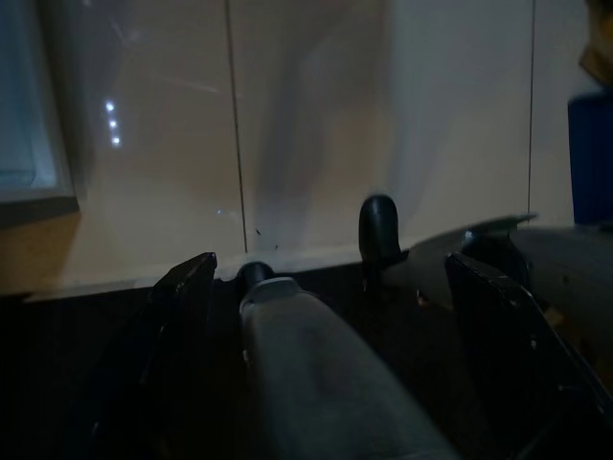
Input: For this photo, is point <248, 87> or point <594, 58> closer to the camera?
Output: point <248, 87>
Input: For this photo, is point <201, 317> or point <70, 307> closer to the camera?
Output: point <201, 317>
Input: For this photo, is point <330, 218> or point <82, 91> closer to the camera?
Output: point <82, 91>
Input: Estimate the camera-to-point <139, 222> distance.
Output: 584 millimetres
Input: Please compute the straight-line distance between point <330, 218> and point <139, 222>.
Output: 300 millimetres
